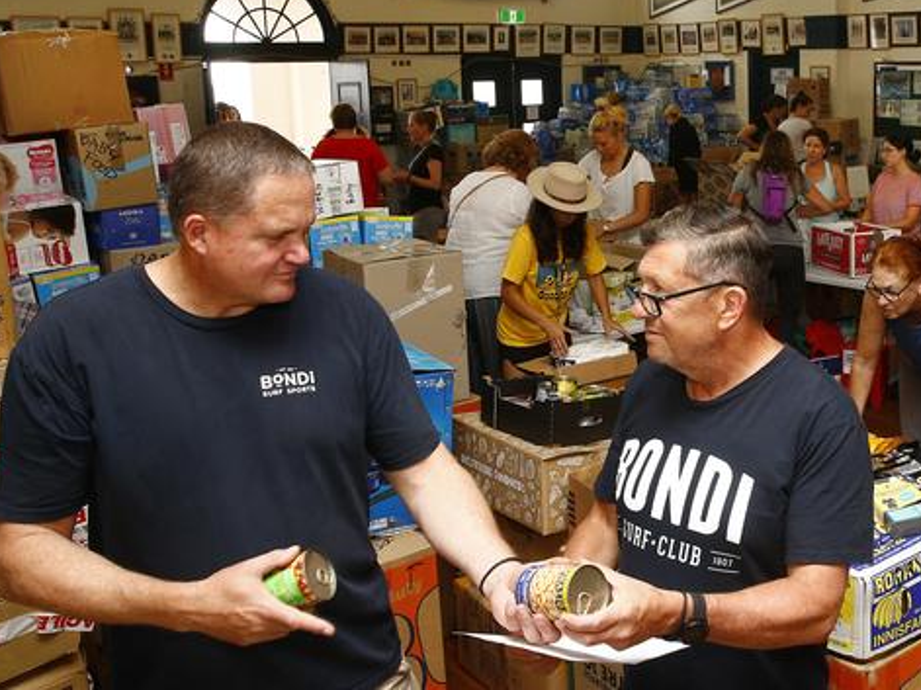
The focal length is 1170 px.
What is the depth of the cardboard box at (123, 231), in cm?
485.2
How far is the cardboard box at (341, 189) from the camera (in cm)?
486.7
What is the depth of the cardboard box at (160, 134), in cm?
560.9
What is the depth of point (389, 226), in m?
4.816
